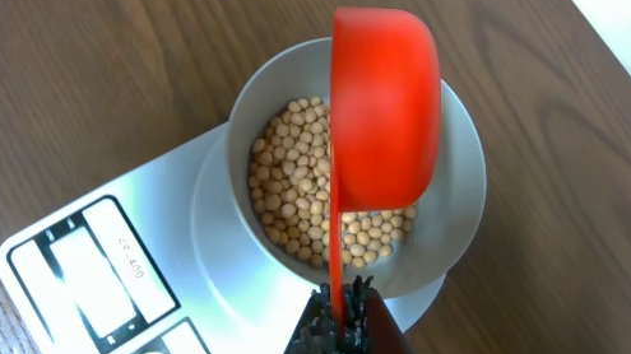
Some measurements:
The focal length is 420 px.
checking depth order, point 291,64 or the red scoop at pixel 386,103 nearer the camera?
red scoop at pixel 386,103
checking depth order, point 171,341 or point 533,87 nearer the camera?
point 171,341
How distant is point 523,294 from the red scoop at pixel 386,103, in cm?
23.4
